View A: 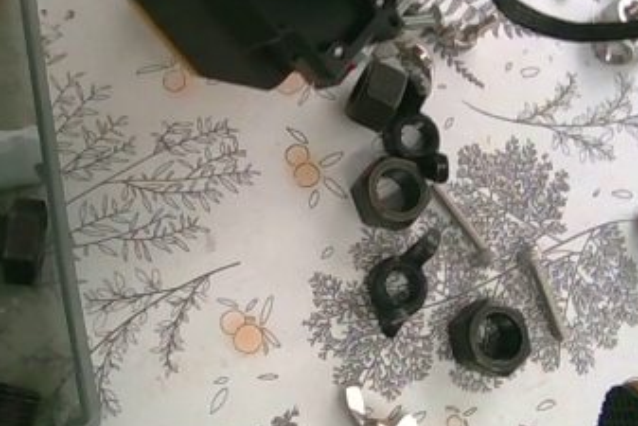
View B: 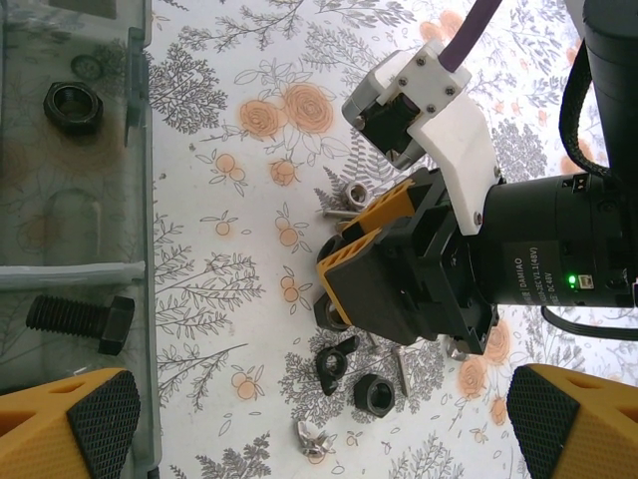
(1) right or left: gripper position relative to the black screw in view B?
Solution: right
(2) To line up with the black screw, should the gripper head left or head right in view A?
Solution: left
